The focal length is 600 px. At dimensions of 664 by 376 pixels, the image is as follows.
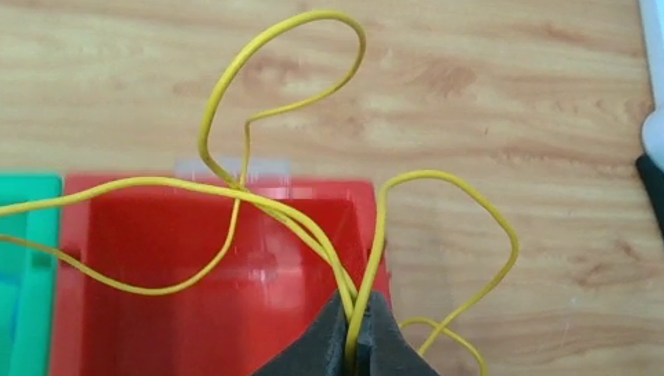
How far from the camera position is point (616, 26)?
45.5cm

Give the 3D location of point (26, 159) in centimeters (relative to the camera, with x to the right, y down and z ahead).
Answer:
(-15.3, -1.4, 31.4)

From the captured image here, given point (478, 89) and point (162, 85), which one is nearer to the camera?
point (162, 85)

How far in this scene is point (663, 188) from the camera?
38.1cm

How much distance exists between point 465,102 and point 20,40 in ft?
0.864

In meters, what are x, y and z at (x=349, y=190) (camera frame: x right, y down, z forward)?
(0.008, 0.001, 0.251)

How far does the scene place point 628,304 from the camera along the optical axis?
1.111 feet

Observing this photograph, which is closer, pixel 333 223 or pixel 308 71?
pixel 333 223

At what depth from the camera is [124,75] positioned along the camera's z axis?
13.73 inches

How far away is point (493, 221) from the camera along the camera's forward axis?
0.348 m

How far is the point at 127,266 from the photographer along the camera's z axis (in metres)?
0.271

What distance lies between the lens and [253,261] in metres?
0.299

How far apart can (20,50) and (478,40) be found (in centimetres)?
28.4

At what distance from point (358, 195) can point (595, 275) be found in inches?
7.21

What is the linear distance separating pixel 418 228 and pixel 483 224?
1.63 inches

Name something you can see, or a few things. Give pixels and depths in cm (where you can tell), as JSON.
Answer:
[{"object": "red bin", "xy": [163, 308], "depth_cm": 28.6}, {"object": "yellow cable", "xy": [260, 198]}]

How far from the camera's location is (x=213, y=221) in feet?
0.844

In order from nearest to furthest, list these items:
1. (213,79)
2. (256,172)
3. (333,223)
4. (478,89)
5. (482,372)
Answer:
(333,223), (482,372), (256,172), (213,79), (478,89)
